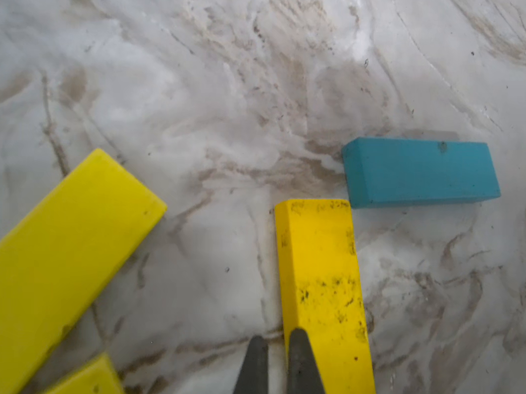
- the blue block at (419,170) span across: 30 mm
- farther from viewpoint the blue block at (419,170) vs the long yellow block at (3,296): The blue block
